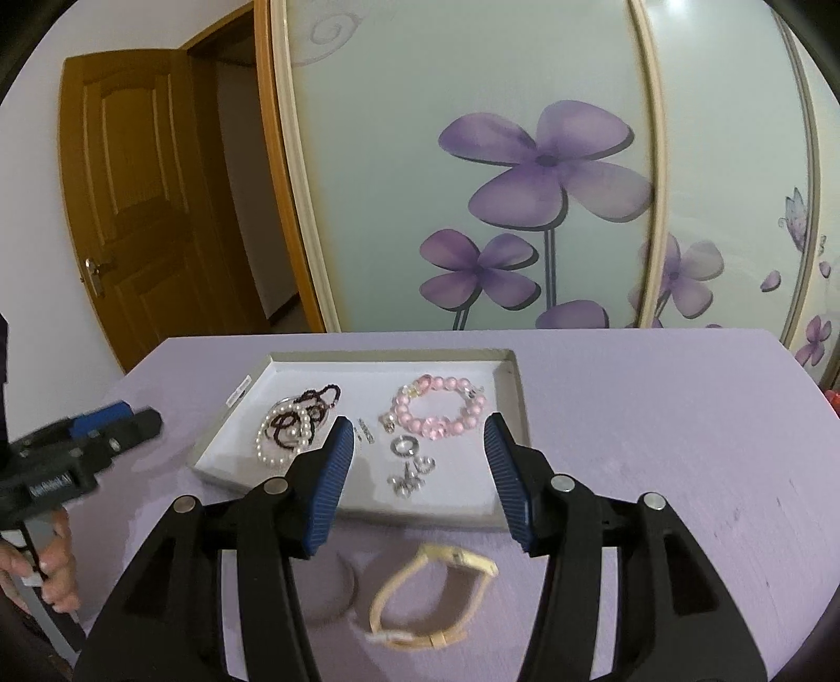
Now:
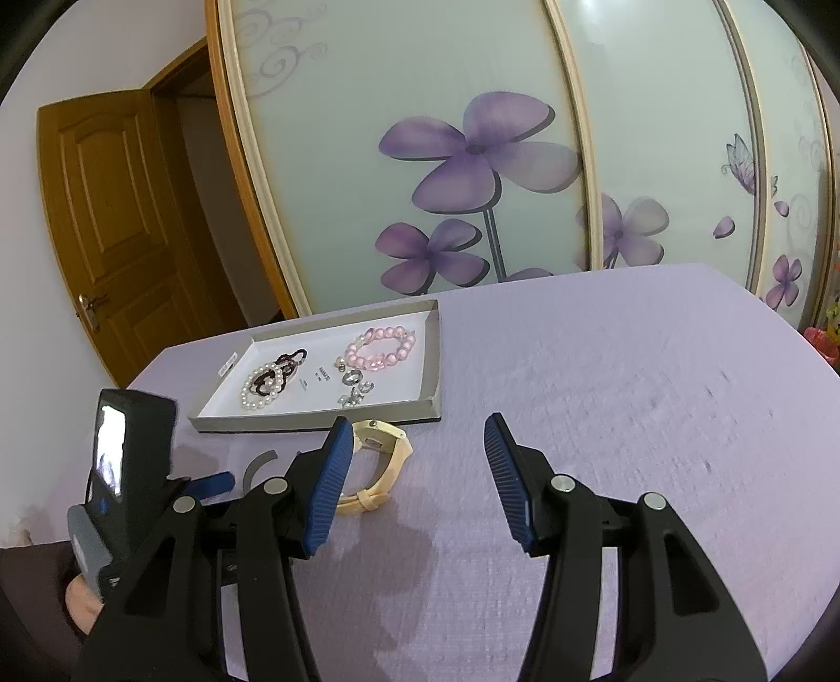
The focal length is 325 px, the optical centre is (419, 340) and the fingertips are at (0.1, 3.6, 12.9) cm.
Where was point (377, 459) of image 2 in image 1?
[444, 577]
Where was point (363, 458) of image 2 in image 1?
[426, 571]
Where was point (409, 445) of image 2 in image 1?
[495, 573]
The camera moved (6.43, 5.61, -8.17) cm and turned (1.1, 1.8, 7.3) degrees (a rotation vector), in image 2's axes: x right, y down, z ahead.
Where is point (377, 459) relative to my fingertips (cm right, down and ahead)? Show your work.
Same point in image 1: (444, 577)
Lens distortion: too large to triangulate
Estimated depth ≈ 24.6 cm
Right of the camera ≈ -3.3 cm
Down from the camera ≈ 9.5 cm
From the fingertips = (right, down, depth) - fingertips = (-3.3, 9.5, 24.6) - (0.1, 3.6, 12.9) = (-3.4, 5.9, 11.7) cm
If I closed now, would that point be between the fingertips? no
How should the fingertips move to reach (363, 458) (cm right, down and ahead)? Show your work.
Same point in image 1: (426, 571)
Lens distortion: too large to triangulate
Estimated depth ≈ 24.9 cm
Right of the camera ≈ -4.6 cm
Down from the camera ≈ 9.6 cm
From the fingertips = (right, down, depth) - fingertips = (-4.6, 9.6, 24.9) - (0.1, 3.6, 12.9) = (-4.7, 6.0, 12.0) cm
If I closed now, would that point be between the fingertips? no
